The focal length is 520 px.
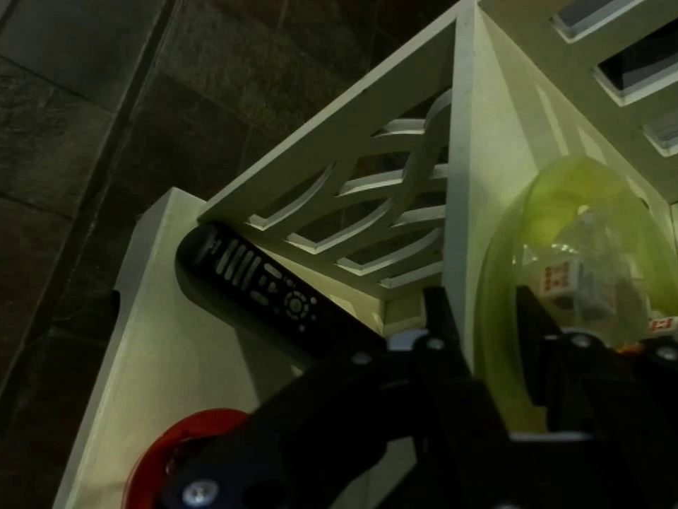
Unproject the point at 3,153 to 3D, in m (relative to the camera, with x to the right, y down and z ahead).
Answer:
(-0.352, -0.106, 0.583)

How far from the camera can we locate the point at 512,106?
0.23 metres

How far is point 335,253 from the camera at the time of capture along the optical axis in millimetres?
478

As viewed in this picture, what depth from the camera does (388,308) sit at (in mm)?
556

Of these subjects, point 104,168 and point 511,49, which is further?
point 104,168

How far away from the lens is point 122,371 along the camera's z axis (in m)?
0.38

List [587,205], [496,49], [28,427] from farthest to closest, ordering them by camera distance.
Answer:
[28,427] → [496,49] → [587,205]

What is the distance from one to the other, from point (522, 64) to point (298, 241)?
0.877 feet

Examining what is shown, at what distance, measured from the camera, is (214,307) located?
436 millimetres

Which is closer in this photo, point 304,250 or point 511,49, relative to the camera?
point 511,49

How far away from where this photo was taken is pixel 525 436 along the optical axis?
9.6 cm

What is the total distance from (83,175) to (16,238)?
3.85 inches

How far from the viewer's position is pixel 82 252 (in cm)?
48.0

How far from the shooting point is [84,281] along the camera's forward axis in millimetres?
471

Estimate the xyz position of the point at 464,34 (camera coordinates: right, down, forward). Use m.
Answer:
(0.058, -0.102, 0.237)

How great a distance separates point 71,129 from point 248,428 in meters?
0.63

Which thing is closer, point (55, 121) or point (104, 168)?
point (104, 168)

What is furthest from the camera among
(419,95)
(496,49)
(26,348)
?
(26,348)

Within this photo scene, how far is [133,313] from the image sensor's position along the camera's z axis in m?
0.40

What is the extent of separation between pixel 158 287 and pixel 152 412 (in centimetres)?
9.3

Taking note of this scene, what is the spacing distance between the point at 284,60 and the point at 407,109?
1.454 ft

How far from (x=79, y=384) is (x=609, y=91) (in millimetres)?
445

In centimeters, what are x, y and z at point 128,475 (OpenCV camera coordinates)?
(-13.8, 14.7, 35.7)
